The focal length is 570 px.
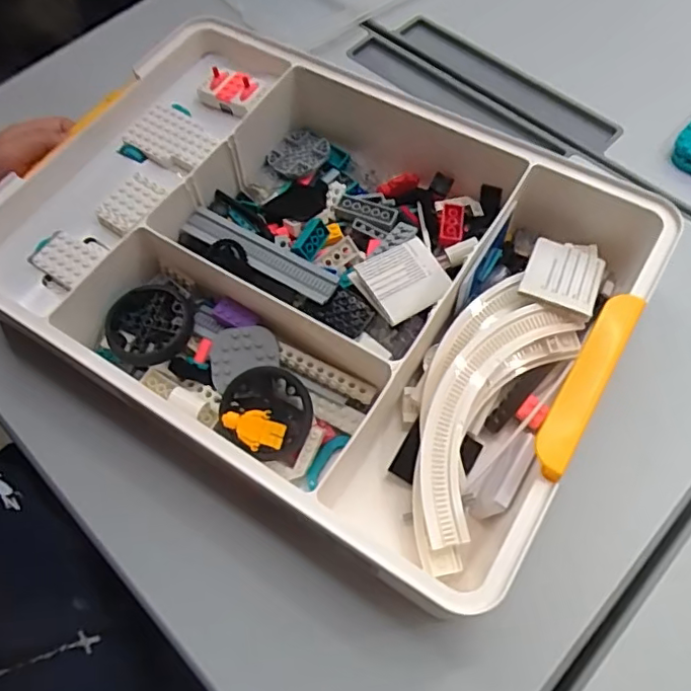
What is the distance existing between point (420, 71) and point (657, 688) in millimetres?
518

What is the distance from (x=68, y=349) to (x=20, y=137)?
0.662 feet

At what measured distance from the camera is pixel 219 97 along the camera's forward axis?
1.546ft

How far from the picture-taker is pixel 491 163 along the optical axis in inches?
17.01

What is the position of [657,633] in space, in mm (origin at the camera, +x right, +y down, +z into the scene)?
(184, 171, 340)

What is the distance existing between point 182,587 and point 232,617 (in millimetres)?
38

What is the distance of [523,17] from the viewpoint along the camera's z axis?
0.678 m

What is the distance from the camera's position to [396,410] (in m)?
0.395

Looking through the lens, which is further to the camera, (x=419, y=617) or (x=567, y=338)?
(x=567, y=338)

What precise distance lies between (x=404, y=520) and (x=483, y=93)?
0.398 m

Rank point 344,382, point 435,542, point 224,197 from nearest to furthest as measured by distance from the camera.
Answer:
1. point 435,542
2. point 344,382
3. point 224,197

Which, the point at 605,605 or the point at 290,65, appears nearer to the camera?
the point at 605,605

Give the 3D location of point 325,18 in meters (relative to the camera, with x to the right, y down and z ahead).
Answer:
(-0.020, -0.335, 0.593)

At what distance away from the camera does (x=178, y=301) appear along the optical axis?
1.311 ft

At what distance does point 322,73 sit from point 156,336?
0.245 meters

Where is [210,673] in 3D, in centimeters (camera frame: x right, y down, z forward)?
(-8.0, 19.4, 33.4)

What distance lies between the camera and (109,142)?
0.449m

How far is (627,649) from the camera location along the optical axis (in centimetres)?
33.7

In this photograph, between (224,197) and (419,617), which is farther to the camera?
(224,197)

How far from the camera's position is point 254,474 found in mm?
311

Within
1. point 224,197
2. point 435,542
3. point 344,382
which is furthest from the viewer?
point 224,197

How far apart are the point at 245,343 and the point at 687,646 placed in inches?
12.77

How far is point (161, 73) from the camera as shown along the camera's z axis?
495 mm
